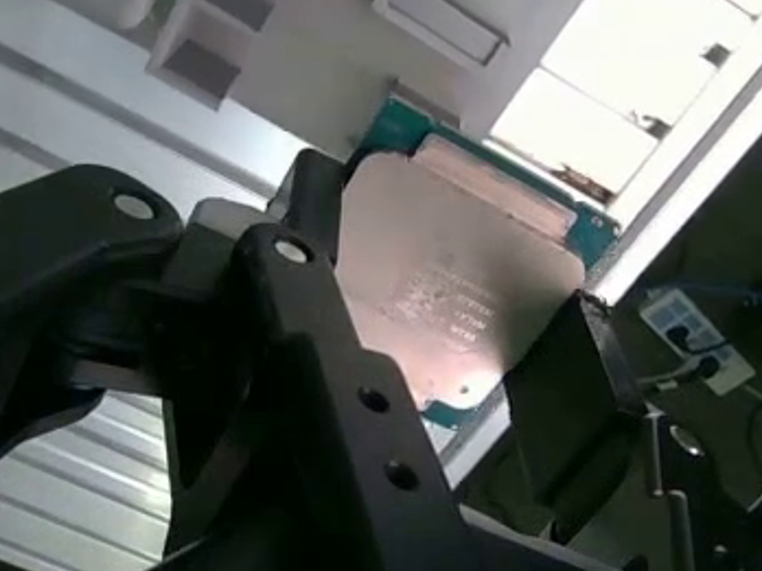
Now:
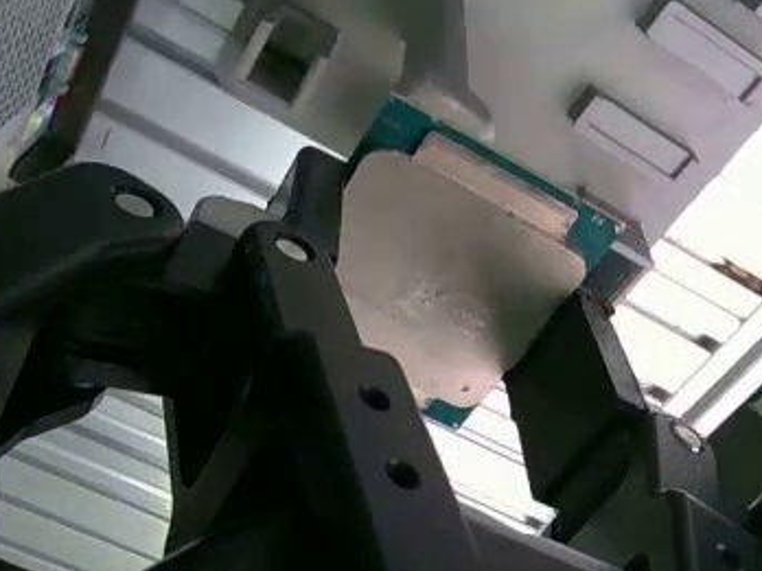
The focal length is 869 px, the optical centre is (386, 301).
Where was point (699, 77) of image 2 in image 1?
out of view
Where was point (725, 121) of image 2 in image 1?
[536, 0]
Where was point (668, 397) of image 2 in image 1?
hidden
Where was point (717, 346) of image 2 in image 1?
hidden
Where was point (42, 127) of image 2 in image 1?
out of view
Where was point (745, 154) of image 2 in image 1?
[568, 43]
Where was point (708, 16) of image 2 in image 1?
out of view
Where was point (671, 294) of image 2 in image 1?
hidden
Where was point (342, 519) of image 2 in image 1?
on the gripper
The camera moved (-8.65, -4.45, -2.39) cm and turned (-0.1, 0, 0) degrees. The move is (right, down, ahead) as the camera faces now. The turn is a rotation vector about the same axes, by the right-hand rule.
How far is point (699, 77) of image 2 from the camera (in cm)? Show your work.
Match in image 1: out of view, so can't triangulate
Estimated depth ≈ 36.9 cm
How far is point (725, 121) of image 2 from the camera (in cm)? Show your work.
Match in image 1: (536, 0)
Lens distortion: small
Without the rotation = (536, 0) rotated by (0.1, 0, 0) degrees = (536, -2)
Disparity in x = 536 − 725 = -189 px
Pixels from centre = 536 − 386 = 150 px
Depth = (focal length × move right − pixels from centre × move ahead) ÷ disparity = (869 × (-8.65) − 150 × (-2.39)) ÷ (-189) = (-7516.85 − (-358.5)) ÷ (-189) = -7158.35 ÷ (-189) = 37.9 cm
